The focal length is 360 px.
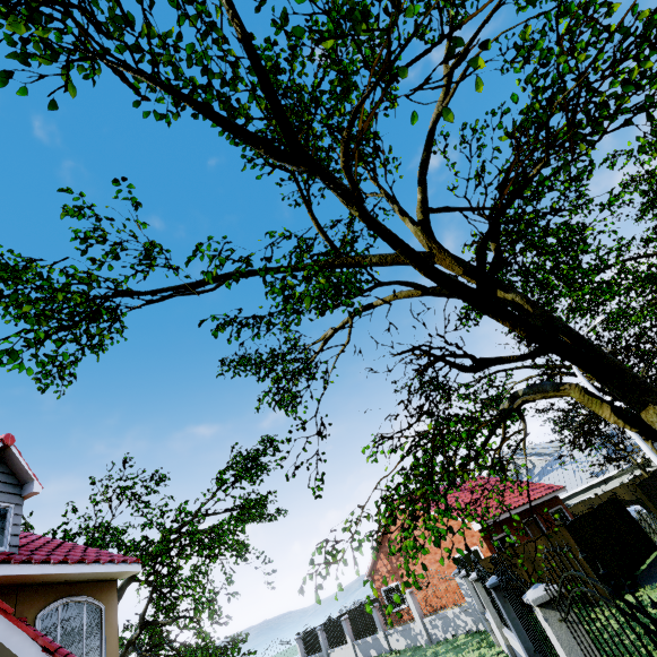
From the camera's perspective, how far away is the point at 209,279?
503 cm

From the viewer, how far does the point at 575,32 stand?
4.58m

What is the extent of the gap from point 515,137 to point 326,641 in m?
30.3

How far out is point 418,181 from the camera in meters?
8.25

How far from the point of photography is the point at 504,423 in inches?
381

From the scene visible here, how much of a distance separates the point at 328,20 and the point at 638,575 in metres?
20.4

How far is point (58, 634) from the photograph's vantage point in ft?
28.3

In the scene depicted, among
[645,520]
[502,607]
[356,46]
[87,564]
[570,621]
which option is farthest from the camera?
[645,520]

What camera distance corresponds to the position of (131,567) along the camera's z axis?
35.8 feet

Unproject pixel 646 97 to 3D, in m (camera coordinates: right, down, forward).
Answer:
(3.98, -2.88, 4.64)

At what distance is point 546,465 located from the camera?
35.8m

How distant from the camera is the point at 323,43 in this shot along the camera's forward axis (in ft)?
11.2

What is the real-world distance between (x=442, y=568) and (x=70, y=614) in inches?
724

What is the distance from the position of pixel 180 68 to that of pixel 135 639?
80.1 feet

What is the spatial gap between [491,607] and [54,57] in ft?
46.7

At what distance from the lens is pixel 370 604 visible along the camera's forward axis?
5015mm

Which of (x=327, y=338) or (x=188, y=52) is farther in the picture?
(x=327, y=338)

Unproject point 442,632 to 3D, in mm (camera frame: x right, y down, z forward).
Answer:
(5483, 14623, 16830)

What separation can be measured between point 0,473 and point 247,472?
68.8 ft

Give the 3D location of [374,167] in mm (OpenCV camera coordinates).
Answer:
(1083, -3735, 8598)

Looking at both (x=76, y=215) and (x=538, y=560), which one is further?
(x=538, y=560)

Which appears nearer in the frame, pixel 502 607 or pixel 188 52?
pixel 188 52

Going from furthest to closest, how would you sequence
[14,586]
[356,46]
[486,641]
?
[486,641] → [14,586] → [356,46]
